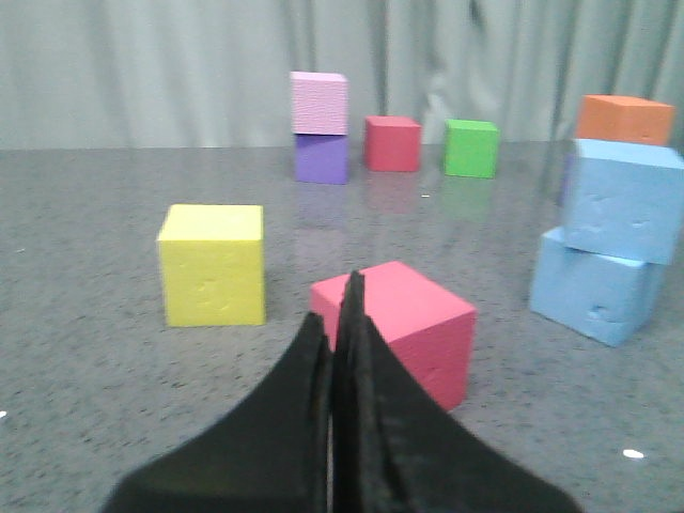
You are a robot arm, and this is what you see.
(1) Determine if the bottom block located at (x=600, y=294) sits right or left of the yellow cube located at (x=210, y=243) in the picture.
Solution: right
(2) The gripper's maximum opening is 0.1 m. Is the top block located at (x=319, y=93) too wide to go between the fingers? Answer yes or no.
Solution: no
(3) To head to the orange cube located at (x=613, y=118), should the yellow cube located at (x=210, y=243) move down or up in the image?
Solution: up
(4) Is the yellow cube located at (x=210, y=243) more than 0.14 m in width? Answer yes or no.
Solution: no
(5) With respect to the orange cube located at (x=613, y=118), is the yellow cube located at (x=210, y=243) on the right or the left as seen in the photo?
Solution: left
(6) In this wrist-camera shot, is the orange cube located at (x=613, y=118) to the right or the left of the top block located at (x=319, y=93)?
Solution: right
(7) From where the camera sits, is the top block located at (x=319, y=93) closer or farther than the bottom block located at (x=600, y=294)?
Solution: farther
